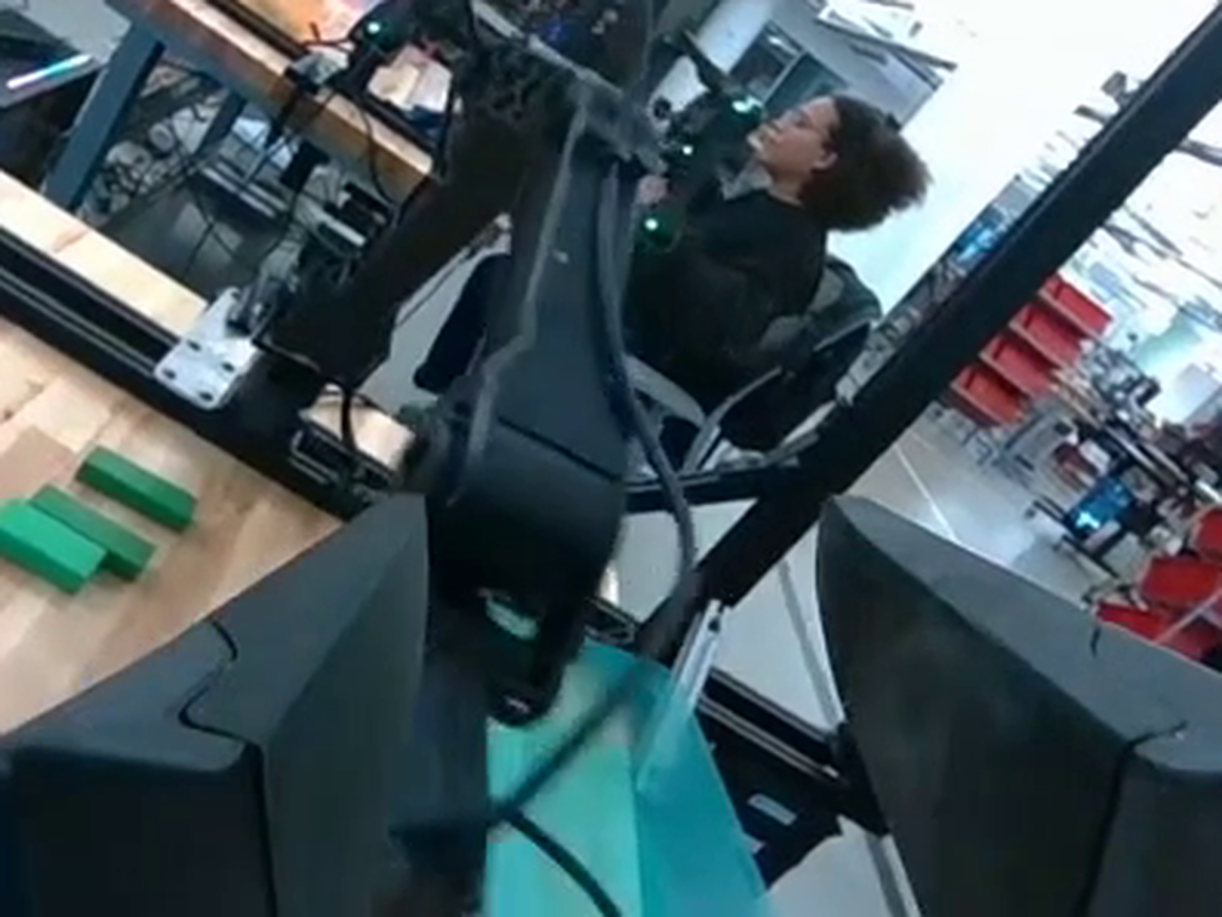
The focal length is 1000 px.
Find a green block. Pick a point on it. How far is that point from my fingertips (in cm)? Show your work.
Where the fingertips would meet: at (634, 545), depth ≈ 11.0 cm
Green block: at (115, 475), depth ≈ 62.6 cm
Ahead = object depth - fingertip depth = 62.6 - 11.0 = 51.6 cm
Right of the fingertips ≈ -27.9 cm
Down from the fingertips ≈ 4.6 cm
Distance = √(ahead² + right² + down²) = √(51.6² + (-27.9)² + 4.6²) = 58.8 cm
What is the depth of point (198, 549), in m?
0.638
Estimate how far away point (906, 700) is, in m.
0.085
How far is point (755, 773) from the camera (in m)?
0.835
